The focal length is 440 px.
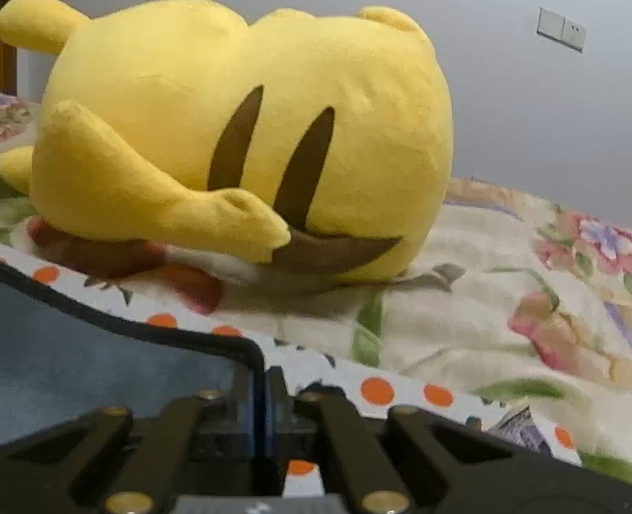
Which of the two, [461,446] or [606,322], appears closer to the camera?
[461,446]

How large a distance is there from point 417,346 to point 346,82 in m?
0.206

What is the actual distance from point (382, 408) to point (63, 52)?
0.404 m

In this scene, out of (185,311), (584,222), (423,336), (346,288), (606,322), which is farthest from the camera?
(584,222)

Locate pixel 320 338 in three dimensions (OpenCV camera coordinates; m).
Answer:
(0.004, 0.061, 0.325)

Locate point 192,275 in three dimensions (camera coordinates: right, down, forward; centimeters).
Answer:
(-10.0, 1.5, 34.4)

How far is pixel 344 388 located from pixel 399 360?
82mm

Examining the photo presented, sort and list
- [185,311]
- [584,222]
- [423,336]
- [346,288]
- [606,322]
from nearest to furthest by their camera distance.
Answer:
1. [185,311]
2. [423,336]
3. [346,288]
4. [606,322]
5. [584,222]

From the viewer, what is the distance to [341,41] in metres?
0.317

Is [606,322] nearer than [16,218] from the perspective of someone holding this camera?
No

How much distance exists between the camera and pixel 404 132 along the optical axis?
0.299m

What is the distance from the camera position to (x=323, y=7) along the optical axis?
1212 mm

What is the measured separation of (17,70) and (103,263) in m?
1.700

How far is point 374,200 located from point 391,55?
117 millimetres

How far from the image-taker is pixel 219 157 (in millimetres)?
326

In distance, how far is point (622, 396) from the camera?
0.312 metres

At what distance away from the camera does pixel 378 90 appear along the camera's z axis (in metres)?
0.298

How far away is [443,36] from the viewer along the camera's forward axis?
46.97 inches

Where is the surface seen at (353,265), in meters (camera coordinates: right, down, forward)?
(0.029, 0.006, 0.335)

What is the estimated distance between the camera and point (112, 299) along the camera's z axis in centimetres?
27.3

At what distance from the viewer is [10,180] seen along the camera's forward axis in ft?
1.300

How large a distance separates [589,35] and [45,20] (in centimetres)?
147.0

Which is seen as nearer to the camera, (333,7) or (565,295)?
(565,295)
